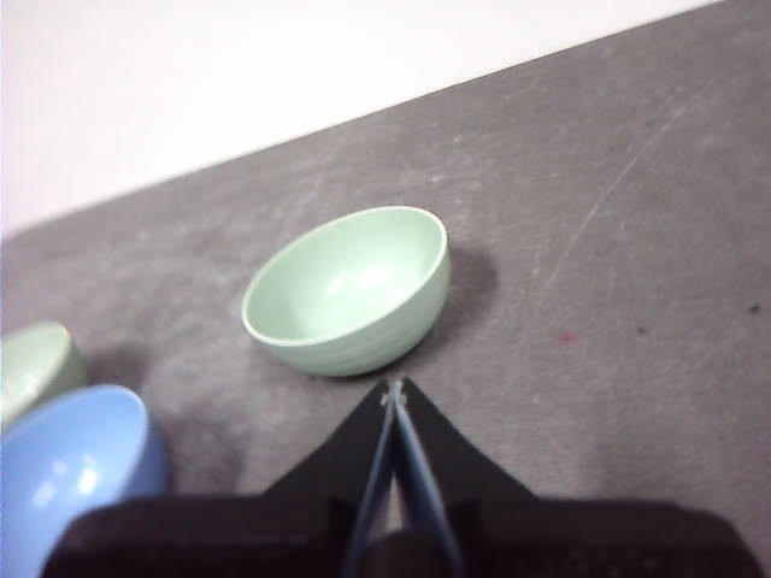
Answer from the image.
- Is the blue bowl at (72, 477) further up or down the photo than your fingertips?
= down
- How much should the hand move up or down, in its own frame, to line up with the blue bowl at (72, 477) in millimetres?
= 158 down
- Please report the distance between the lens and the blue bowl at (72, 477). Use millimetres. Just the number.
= 335
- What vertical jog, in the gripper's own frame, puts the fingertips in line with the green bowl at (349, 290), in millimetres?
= 71 down
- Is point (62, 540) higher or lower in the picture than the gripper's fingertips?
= lower
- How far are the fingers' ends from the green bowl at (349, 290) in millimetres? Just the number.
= 258
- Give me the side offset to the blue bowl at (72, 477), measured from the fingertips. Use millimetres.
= 197 left
